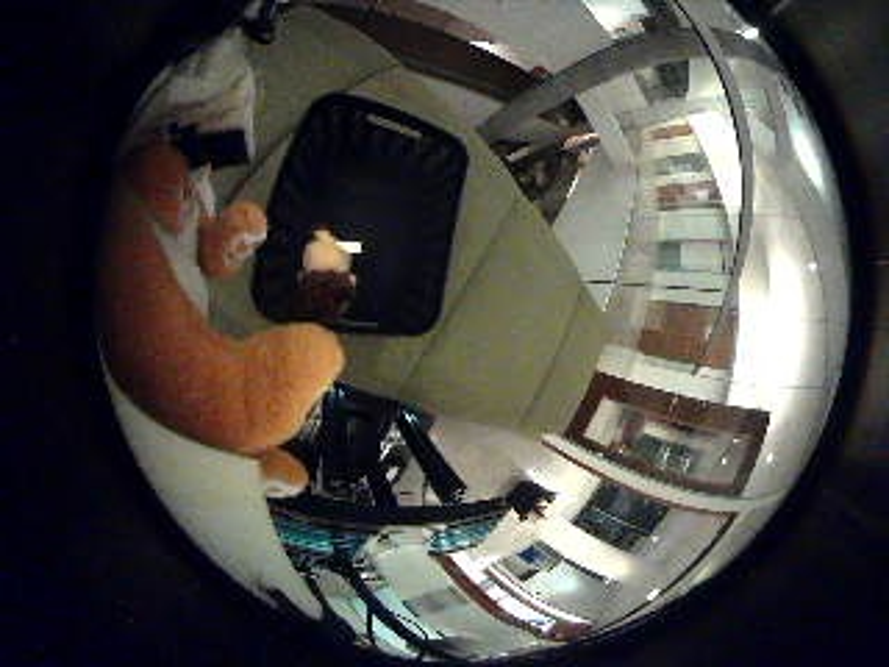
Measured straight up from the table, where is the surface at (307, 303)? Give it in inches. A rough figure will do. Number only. 5
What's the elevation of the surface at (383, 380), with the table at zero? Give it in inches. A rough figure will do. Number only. 0
